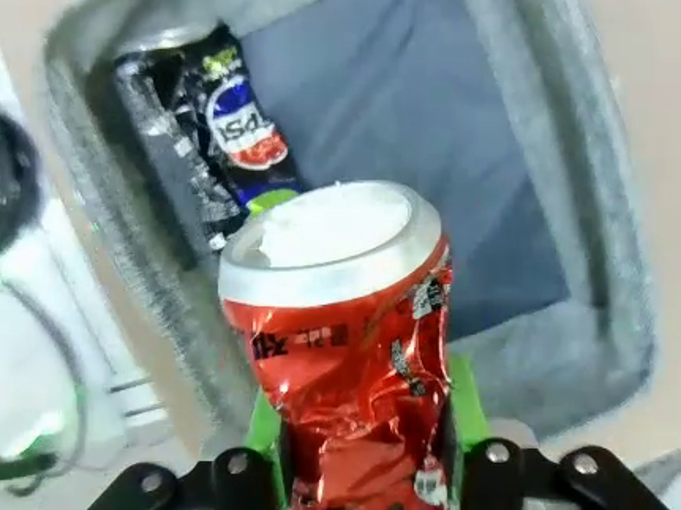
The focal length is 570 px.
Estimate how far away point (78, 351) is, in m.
0.502
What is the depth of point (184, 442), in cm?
36.8
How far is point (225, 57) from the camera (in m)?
0.268
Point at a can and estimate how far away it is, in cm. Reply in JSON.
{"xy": [335, 281], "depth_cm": 11.6}
